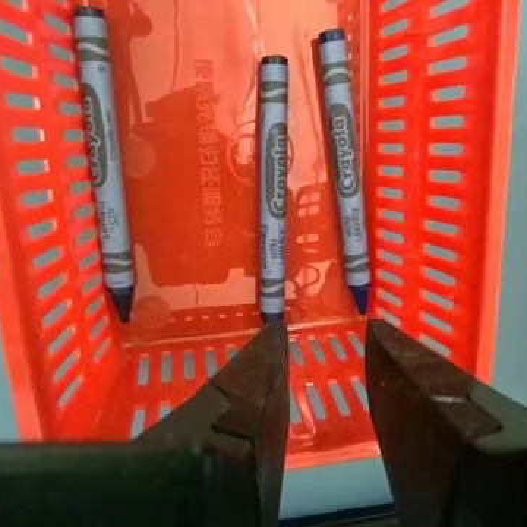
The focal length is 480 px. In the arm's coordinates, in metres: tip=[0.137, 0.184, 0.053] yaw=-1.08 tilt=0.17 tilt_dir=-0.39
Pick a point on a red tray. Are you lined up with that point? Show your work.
Red tray: at (41, 293)
Going straight down, the gripper lands at: (299, 278)
Gap right in the picture ≈ -0.065 m
Gap up in the picture ≈ 0.013 m (as if seen from straight overhead; perspective puts the point's pixel below the landing spot)
Picture right, in the arm's axes = (cos(yaw), sin(yaw)) = (cos(-1.08), sin(-1.08)) = (0.471, -0.882)
Picture up, in the arm's axes = (-sin(yaw), cos(yaw)) = (0.882, 0.471)
Move = gap right × picture right + gap up × picture up = -0.065 × (0.471, -0.882) + 0.013 × (0.882, 0.471) = (-0.019, 0.063) m
Goal = tip + move = (0.137, 0.184) + (-0.019, 0.063) = (0.118, 0.247) m
Length of the move = √((-0.019)² + 0.063²) = 0.066 m
Lined up (within 0.02 m)? 0.066 ≥ 0.02, so no
